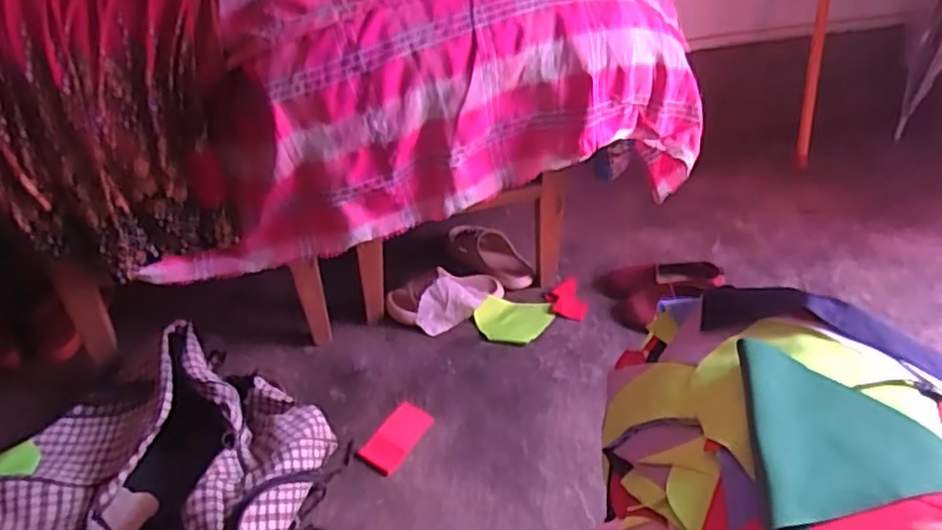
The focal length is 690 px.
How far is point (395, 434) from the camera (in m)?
0.990
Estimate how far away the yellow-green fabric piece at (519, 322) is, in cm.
117.5
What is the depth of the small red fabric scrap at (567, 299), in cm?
122.8
